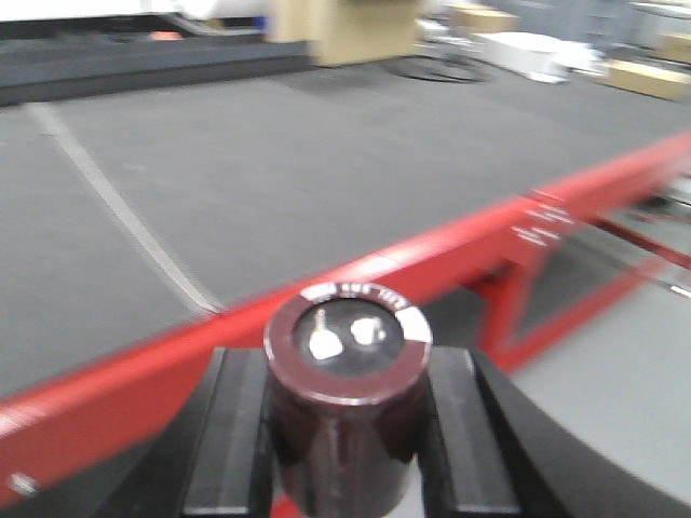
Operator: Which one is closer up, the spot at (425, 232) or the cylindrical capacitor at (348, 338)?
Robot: The cylindrical capacitor at (348, 338).
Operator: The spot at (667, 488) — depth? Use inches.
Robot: ~73.1 in.
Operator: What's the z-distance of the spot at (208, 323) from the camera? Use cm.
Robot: ~60.7 cm.
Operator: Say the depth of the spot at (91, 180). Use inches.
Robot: ~33.5 in.
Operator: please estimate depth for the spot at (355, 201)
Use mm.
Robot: ~842 mm.
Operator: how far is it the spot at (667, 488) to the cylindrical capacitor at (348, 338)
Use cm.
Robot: ~222.9 cm.
